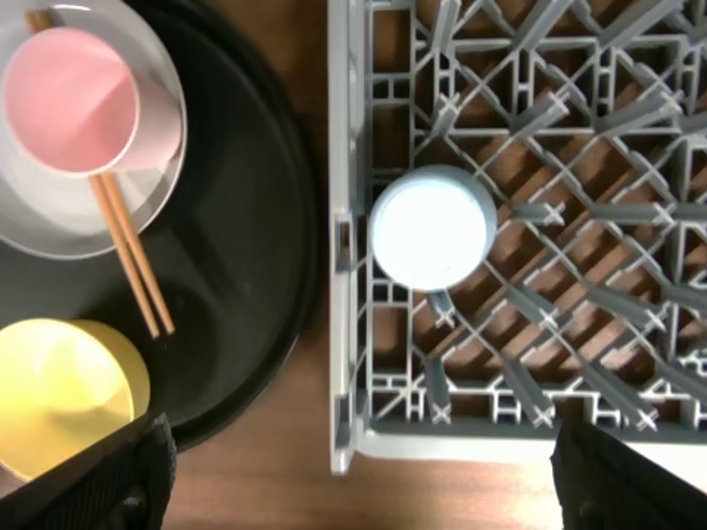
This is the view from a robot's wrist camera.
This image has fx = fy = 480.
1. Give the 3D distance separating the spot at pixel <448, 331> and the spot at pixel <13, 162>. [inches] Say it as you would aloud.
fourteen inches
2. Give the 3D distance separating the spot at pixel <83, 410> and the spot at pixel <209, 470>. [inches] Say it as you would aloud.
four inches
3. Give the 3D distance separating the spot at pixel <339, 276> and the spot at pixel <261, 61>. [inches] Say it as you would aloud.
seven inches
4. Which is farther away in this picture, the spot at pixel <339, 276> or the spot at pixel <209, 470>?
the spot at pixel <209, 470>
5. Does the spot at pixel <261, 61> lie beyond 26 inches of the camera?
no
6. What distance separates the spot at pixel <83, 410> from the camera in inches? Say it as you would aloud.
fifteen inches
